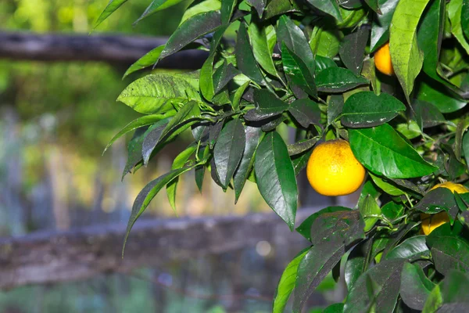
**How far into the scene is the yellow-orange citrus fruit at [334, 169], counting from the camera? (in millimetres)**
998 mm

**Pixel [341, 139] is less than 610 mm from camera, true? Answer yes or no.**
No

**Give me the direct distance from the yellow-orange citrus fruit at [334, 169] to the green leaf at [277, 177]. (in millimetres)**
77 mm

